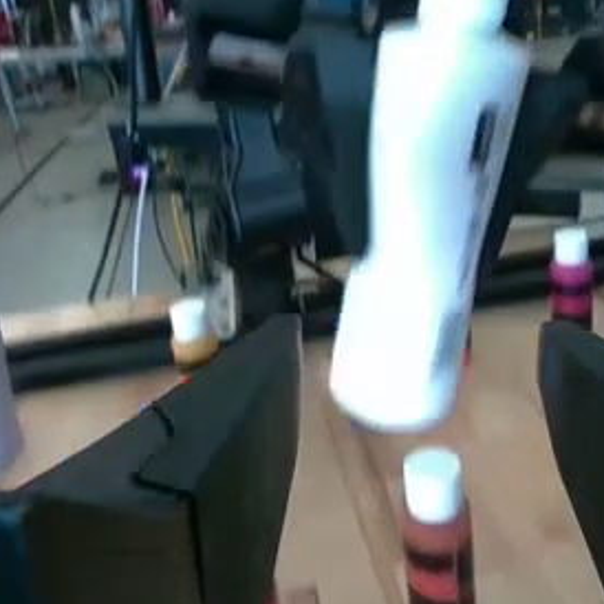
camera fixed. does the white cap seen at (x=430, y=466) move left or right to get centred horizontally?
(a) right
(b) left
Answer: (b) left
Would getting the white cap seen at (x=430, y=466) to the large white bottle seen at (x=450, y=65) involve moving it closer to the camera or farther from the camera?
(a) farther
(b) closer
Answer: (b) closer
Considering the gripper fingers open to 0.01 m, is the white cap seen at (x=430, y=466) too wide to fit between them?
(a) Yes
(b) No
Answer: (a) Yes
On screen, is the large white bottle positioned down or up compared with the white cap seen at (x=430, y=466)?
(a) down
(b) up
Answer: (b) up
